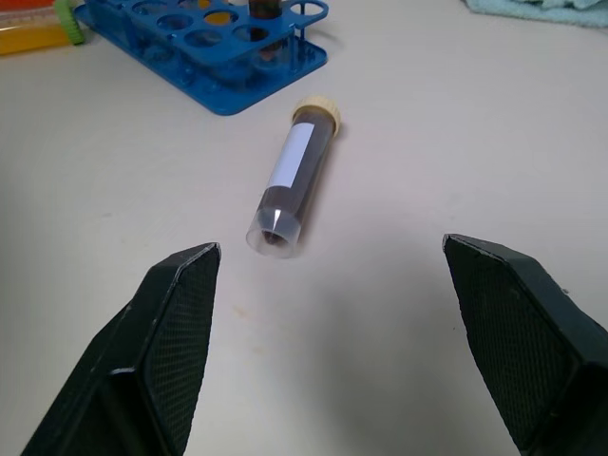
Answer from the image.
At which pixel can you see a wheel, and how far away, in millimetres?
No wheel in view, so I can't say.

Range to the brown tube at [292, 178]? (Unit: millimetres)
223 millimetres

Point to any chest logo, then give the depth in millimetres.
This photo doesn't show any chest logo.

